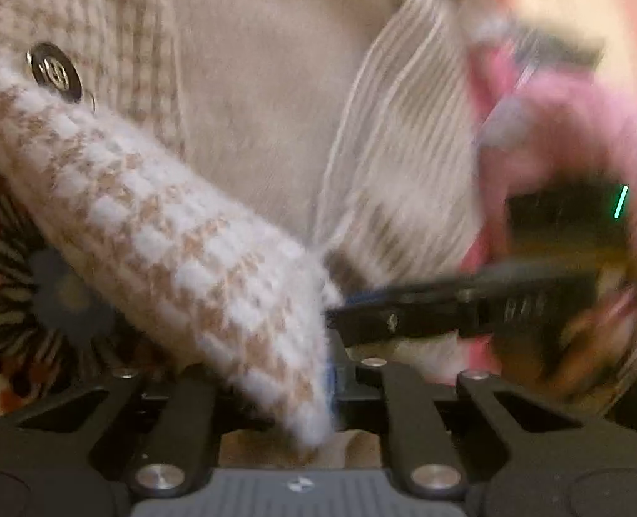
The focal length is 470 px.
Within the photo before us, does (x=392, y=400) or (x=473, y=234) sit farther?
(x=473, y=234)

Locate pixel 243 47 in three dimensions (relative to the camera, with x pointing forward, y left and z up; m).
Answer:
(0.234, 0.041, 0.115)

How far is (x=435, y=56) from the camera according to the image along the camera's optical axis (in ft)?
1.19

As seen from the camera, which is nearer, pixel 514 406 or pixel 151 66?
pixel 514 406

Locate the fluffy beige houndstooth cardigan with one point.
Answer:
[183, 230]

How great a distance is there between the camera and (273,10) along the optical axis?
0.845 ft

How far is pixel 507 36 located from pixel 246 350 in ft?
2.63

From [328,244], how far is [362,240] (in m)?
0.02

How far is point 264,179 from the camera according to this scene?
0.23 meters

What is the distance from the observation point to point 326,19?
303mm

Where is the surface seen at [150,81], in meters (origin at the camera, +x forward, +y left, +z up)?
(0.178, 0.071, 0.075)

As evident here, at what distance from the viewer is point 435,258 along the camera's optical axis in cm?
32.5

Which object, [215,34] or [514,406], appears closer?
[514,406]

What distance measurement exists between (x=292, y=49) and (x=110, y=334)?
0.20 metres

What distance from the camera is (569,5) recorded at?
3.812ft

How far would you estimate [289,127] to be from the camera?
25.5 centimetres

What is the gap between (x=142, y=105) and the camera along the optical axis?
0.576 feet

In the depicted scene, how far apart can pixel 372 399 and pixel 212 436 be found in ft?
0.12
